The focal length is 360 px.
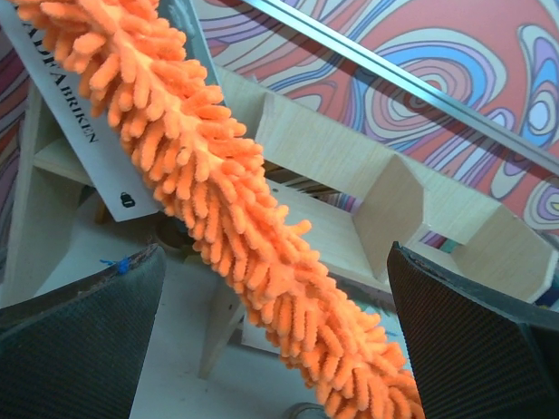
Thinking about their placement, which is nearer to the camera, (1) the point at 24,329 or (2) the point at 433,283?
(1) the point at 24,329

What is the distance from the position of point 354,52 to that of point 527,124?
17.10 inches

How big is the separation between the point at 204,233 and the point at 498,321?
0.144 m

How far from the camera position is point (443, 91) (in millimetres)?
744

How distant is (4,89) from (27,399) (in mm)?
482

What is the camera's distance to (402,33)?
692mm

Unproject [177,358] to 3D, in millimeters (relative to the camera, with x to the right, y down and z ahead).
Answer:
(-143, 208, 495)

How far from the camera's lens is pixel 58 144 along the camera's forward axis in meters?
0.340

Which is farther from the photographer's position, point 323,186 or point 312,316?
point 323,186

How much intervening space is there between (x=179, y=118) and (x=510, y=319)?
156 mm

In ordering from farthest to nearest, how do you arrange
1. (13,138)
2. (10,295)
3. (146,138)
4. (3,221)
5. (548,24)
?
(548,24) → (3,221) → (13,138) → (10,295) → (146,138)

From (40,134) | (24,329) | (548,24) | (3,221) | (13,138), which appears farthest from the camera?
(548,24)

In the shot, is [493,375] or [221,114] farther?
[221,114]

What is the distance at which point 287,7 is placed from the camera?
0.642 meters

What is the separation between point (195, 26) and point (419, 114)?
0.562 m

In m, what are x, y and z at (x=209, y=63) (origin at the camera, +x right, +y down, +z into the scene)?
(-0.077, -0.160, 0.389)

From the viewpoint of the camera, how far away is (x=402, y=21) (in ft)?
2.237

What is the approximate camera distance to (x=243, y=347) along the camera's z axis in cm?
56.0

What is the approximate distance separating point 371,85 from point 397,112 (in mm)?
83

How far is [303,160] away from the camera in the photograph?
0.466 m

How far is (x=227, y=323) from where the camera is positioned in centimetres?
43.4

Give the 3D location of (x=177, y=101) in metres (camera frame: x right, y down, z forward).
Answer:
(-0.051, -0.054, 0.176)

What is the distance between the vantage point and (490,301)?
0.278 ft
